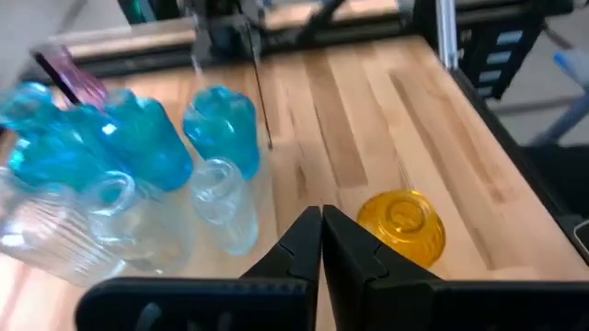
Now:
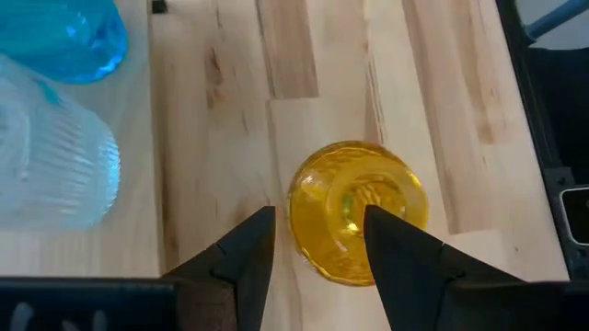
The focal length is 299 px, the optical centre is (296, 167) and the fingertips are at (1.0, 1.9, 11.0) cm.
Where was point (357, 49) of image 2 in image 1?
[390, 155]
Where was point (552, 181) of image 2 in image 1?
[567, 225]
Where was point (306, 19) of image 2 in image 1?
[354, 143]
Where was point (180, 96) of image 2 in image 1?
[282, 193]
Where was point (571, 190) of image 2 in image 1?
[580, 226]
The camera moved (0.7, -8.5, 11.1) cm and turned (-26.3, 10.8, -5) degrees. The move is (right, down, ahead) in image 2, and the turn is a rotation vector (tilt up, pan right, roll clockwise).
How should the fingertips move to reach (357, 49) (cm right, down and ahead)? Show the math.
Same point in image 1: (390, 155)
Lens distortion: small
With the camera's turn undone = (390, 155) rotated by (26.3, -10.8, 5) degrees = (345, 15)
Parallax in y = 15 - 49 = -34 px
Pixels from centre = 15 - 167 = -152 px
Depth = (focal length * move down - pixels from centre * move ahead) / parallax = (299 * (-8.5) - (-152) * 11.1) / (-34) = (-2541.5 - (-1687.2)) / (-34) = -854.3 / (-34) = 25.1 cm
Right of the camera = (x - centre x) * depth / focal length = (357 - 296) * 25.1 / 299 = 5.1 cm
Down from the camera = (y - centre y) * depth / focal length = (49 - 167) * 25.1 / 299 = -9.9 cm
Offset = (right, down, depth) - fingertips = (5.1, -9.9, 25.1) - (1.0, 1.9, 11.0) = (4.1, -11.8, 14.1) cm
Between the fingers? no
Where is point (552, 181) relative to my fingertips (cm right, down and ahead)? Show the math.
Same point in image 1: (567, 225)
Lens distortion: small
With the camera's turn undone = (567, 225) rotated by (26.3, -10.8, 5) degrees = (479, 105)
Parallax in y = 105 - 181 = -76 px
Pixels from centre = 105 - 167 = -62 px
Depth = (focal length * move down - pixels from centre * move ahead) / parallax = (299 * (-8.5) - (-62) * 11.1) / (-76) = (-2541.5 - (-688.2)) / (-76) = -1853.3 / (-76) = 24.4 cm
Right of the camera: about 21.2 cm
Down from the camera: about 1.1 cm
Offset = (right, down, depth) - fingertips = (21.2, 1.1, 24.4) - (1.0, 1.9, 11.0) = (20.2, -0.8, 13.4) cm
Between the fingers? no
